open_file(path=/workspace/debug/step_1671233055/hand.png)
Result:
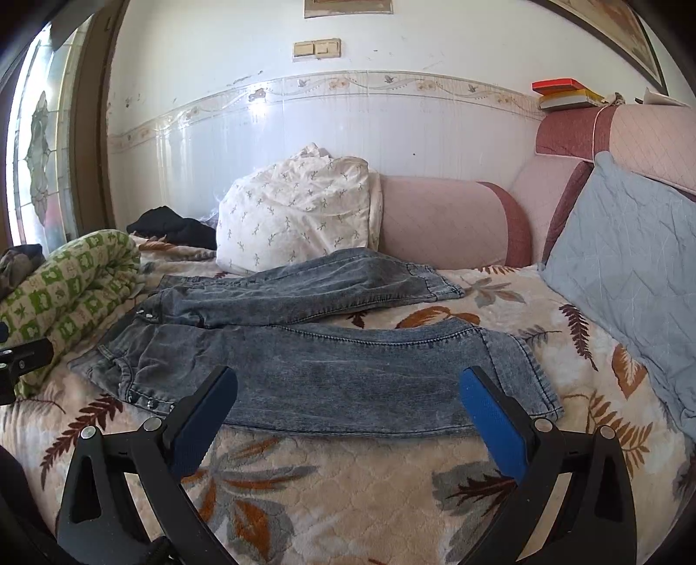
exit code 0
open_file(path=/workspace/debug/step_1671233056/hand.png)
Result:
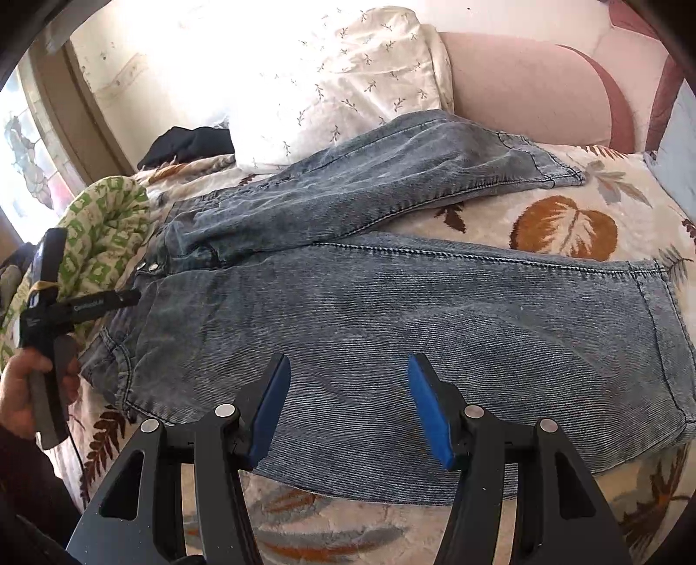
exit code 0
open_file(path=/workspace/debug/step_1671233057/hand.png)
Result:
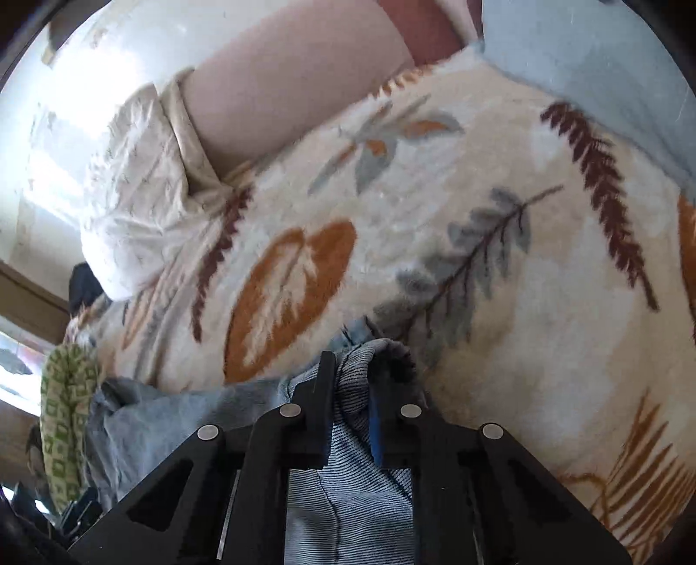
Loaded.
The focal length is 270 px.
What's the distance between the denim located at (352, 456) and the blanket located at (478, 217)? 0.154 m
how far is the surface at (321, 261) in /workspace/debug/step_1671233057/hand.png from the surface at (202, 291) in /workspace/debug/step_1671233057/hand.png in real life 0.163 m
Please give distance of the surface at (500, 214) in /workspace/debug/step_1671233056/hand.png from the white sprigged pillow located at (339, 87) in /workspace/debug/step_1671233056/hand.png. 0.269 m
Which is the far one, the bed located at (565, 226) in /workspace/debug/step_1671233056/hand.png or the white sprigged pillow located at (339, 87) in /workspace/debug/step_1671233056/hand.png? The white sprigged pillow
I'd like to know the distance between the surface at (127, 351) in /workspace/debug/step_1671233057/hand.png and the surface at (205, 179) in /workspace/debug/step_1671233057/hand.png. 0.329 m
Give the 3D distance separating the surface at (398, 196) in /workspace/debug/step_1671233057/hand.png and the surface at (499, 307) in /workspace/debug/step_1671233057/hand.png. 0.112 m
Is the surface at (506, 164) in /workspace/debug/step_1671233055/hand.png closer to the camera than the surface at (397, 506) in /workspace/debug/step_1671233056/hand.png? Nope
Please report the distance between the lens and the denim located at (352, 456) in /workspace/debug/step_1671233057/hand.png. 0.097 m
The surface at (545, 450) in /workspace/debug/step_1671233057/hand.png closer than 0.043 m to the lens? Nope
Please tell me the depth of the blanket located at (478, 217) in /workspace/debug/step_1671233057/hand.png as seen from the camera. 0.154 m
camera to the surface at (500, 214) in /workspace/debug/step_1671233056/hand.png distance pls 0.219 m
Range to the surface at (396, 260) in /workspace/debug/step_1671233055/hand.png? 0.563 m
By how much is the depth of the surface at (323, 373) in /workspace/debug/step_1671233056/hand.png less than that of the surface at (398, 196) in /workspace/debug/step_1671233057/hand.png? 0.031 m
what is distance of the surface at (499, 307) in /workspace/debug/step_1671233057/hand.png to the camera 0.129 m
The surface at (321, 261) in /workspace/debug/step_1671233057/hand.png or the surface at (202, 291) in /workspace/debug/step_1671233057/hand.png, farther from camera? The surface at (202, 291) in /workspace/debug/step_1671233057/hand.png
